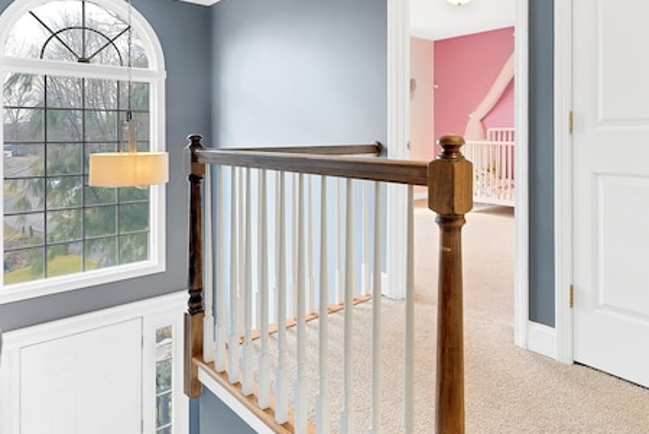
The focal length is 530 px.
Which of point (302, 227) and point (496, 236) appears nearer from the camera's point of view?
point (302, 227)

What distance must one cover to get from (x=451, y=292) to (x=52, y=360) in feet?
13.7

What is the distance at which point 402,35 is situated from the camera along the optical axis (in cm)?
310

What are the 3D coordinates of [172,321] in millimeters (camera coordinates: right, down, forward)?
(-1414, 979, 5051)

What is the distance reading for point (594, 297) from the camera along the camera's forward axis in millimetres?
2184

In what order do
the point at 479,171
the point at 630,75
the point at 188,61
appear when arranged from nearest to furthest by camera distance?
1. the point at 630,75
2. the point at 188,61
3. the point at 479,171

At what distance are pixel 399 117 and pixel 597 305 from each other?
1.52 m

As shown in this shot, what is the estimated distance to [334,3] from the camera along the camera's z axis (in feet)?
11.7

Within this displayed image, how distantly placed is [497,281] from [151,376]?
3.24 m

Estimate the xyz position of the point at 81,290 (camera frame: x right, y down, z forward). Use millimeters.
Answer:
(-2052, 616, 4606)

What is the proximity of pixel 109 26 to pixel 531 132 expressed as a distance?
12.6 feet

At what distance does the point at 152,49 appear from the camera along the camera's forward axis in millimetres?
4844

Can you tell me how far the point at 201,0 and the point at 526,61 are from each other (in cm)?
366

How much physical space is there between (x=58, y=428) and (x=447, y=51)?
6768 millimetres

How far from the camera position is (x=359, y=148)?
3.10 m

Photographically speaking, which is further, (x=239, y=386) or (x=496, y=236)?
(x=496, y=236)

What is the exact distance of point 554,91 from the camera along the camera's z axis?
7.41 ft

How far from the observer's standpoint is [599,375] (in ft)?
7.07

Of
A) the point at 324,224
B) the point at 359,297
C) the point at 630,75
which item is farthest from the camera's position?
the point at 359,297

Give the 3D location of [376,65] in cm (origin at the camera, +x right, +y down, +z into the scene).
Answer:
(32, -94, 325)

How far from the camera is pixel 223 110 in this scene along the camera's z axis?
5.03 metres

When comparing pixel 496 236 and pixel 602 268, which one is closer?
pixel 602 268

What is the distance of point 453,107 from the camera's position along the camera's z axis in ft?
26.0
